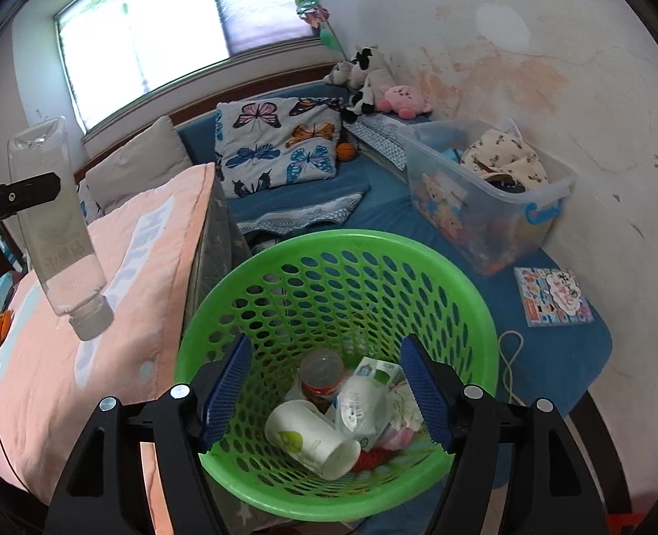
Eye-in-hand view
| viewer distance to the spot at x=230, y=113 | 1021 mm. |
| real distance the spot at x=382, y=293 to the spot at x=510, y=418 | 254 mm. |
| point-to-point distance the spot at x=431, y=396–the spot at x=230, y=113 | 1296 mm. |
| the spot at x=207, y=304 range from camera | 249 mm. |
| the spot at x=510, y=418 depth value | 62 mm. |
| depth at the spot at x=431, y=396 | 80 mm. |
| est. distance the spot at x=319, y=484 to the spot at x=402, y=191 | 876 mm. |
